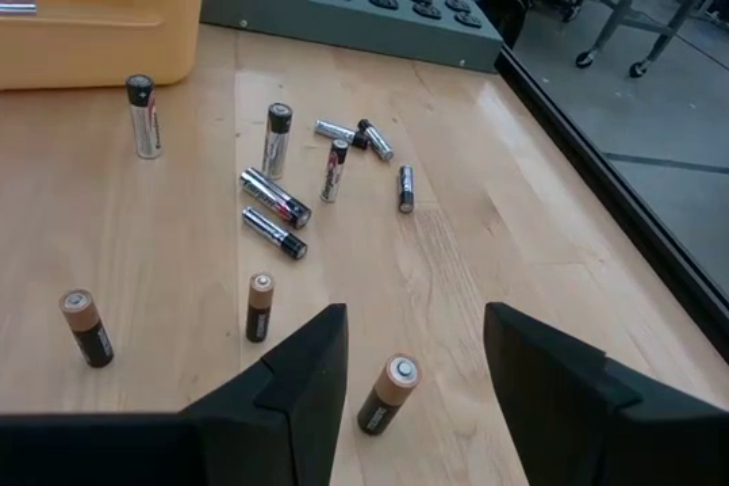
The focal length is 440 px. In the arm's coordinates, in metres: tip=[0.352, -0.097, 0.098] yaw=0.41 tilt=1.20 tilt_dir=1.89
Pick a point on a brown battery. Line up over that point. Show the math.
Brown battery: at (261, 283)
Spot straight below the gripper: (337, 473)
Gap right in the picture ≈ -0.044 m
Gap up in the picture ≈ 0.054 m
Picture right, in the arm's axes = (cos(yaw), sin(yaw)) = (cos(0.41), sin(0.41)) = (0.917, 0.399)
Picture up, in the arm's axes = (-sin(yaw), cos(yaw)) = (-0.399, 0.917)
Move = gap right * picture right + gap up * picture up = -0.044 * (0.917, 0.399) + 0.054 * (-0.399, 0.917) = (-0.062, 0.032) m
Goal = tip + move = (0.352, -0.097) + (-0.062, 0.032) = (0.290, -0.065) m
Distance to move = sqrt((-0.062)^2 + 0.032^2) = 0.070 m
Lined up before moving (within 0.02 m)? 0.070 >= 0.02, so no
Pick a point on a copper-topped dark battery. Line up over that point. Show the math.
Copper-topped dark battery: at (79, 309)
Spot straight below the gripper: (337, 473)
Gap right in the picture ≈ -0.103 m
Gap up in the picture ≈ 0.029 m
Picture right, in the arm's axes = (cos(yaw), sin(yaw)) = (cos(0.41), sin(0.41)) = (0.917, 0.399)
Picture up, in the arm's axes = (-sin(yaw), cos(yaw)) = (-0.399, 0.917)
Move = gap right * picture right + gap up * picture up = -0.103 * (0.917, 0.399) + 0.029 * (-0.399, 0.917) = (-0.106, -0.015) m
Goal = tip + move = (0.352, -0.097) + (-0.106, -0.015) = (0.246, -0.112) m
Distance to move = sqrt((-0.106)^2 + (-0.015)^2) = 0.107 m
Lined up before moving (within 0.02 m)? 0.107 >= 0.02, so no
